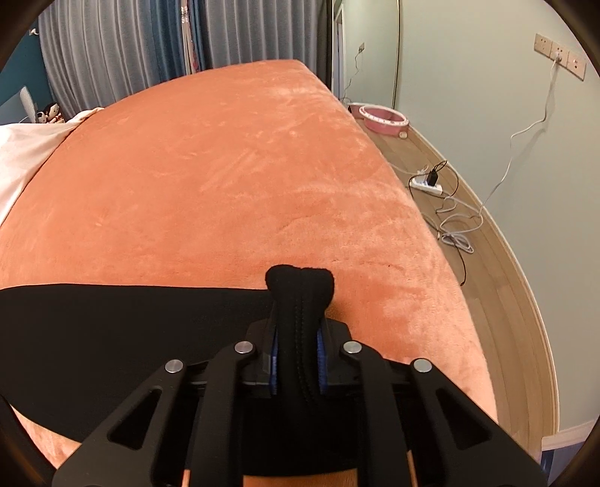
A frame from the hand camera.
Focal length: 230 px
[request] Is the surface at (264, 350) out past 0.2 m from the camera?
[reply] No
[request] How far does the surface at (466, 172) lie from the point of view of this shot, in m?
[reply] About 0.861 m.
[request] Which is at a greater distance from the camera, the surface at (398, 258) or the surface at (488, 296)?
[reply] It would be the surface at (488, 296).
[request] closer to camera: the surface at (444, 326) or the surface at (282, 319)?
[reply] the surface at (282, 319)
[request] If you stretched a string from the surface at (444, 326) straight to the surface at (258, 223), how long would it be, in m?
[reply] Around 0.165 m, point to point.
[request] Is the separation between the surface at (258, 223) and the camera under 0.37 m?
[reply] Yes
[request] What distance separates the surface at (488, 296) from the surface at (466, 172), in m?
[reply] Close to 0.603 m.
